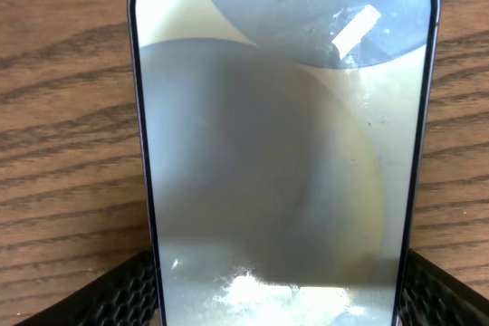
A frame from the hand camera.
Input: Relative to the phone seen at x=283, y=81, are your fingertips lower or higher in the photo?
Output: Lower.
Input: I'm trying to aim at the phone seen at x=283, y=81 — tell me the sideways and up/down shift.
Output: Right by 0.2 inches, then up by 2.2 inches.
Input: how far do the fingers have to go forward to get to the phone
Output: Approximately 0.4 inches.
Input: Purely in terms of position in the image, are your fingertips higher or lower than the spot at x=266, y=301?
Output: Higher.
